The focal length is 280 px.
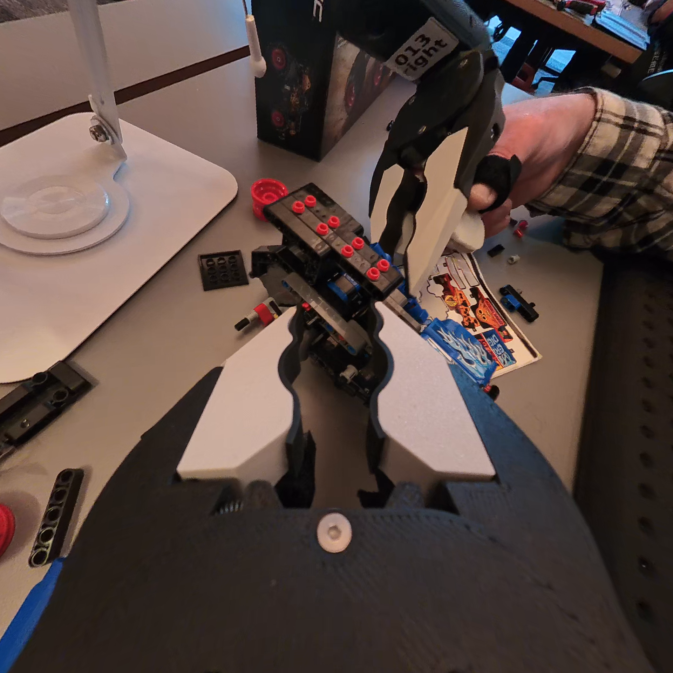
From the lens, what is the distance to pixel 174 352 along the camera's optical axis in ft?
0.599

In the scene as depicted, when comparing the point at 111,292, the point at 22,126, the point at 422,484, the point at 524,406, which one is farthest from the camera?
the point at 22,126

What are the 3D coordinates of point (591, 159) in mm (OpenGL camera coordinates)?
(193, 134, -214)

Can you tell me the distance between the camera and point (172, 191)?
23.7cm

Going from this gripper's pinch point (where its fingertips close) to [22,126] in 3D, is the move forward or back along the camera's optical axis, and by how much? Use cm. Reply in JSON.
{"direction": "forward", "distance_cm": 9.1}

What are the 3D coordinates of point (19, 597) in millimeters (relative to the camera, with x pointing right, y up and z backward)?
(-138, -114, -123)

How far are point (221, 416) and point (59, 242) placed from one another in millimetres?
215

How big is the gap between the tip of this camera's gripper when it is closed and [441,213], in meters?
0.085

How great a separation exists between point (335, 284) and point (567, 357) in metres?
0.224

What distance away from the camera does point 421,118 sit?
0.644 ft

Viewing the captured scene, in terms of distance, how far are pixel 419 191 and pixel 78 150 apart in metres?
0.285

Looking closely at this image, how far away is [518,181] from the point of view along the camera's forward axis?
0.719ft

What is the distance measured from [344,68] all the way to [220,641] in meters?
0.346

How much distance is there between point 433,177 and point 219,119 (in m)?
0.256

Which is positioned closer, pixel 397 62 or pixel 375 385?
pixel 375 385

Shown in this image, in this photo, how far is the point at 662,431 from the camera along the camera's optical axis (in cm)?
19.9

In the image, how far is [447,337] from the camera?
153mm

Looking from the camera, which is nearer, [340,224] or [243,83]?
[340,224]

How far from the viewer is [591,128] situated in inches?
8.04

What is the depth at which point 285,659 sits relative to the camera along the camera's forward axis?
0.037m

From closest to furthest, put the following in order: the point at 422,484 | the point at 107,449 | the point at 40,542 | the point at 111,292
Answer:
the point at 422,484, the point at 40,542, the point at 107,449, the point at 111,292

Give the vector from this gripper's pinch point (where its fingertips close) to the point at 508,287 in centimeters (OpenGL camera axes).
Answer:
(15.5, 2.8, -10.3)

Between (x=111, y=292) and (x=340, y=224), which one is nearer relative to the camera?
(x=340, y=224)

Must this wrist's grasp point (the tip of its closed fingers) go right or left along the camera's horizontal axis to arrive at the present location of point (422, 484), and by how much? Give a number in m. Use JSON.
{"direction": "right", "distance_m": 0.019}

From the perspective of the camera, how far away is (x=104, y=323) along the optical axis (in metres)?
0.182

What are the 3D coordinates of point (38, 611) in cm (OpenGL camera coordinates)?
(-12.1, -11.2, -11.5)

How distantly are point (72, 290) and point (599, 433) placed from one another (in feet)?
1.222
